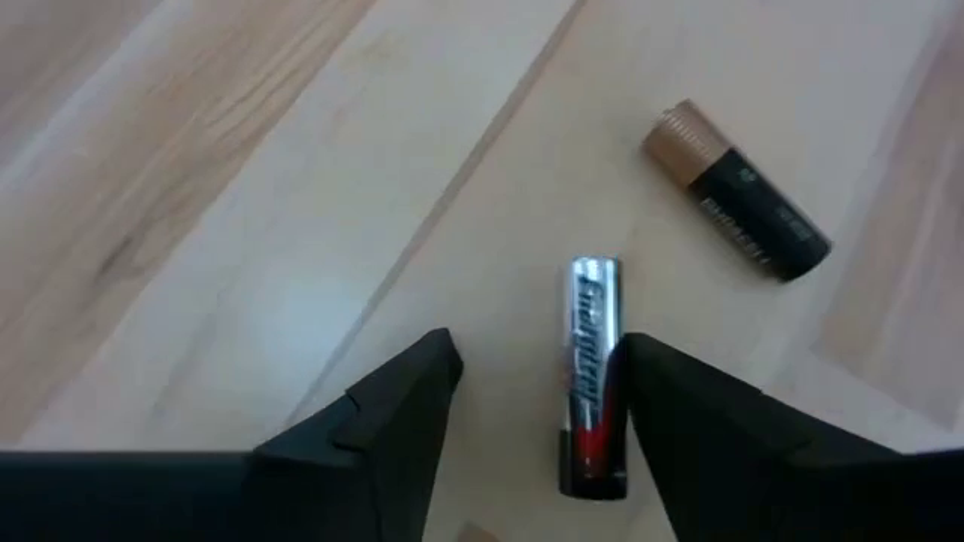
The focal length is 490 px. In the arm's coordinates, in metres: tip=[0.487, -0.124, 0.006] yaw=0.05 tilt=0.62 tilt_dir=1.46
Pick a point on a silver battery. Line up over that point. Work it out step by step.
Silver battery: pixel (589, 369)
Going straight down, the gripper lands at: (532, 360)
Error right in the picture ≈ 0.009 m
Error up in the picture ≈ -0.002 m
Picture right, in the arm's axes = (cos(yaw), sin(yaw)) = (cos(0.05), sin(0.05)) = (0.999, 0.050)
Picture up, in the arm's axes = (-sin(yaw), cos(yaw)) = (-0.050, 0.999)
Move = error right × picture right + error up × picture up = 0.009 × (0.999, 0.050) + (-0.002) × (-0.050, 0.999) = (0.009, -0.002) m
New position = tip + move = (0.487, -0.124) + (0.009, -0.002) = (0.496, -0.126) m
Distance to move = √(0.009² + (-0.002)²) = 0.009 m
Lined up already (within 0.02 m)? 0.009 < 0.02, so yes
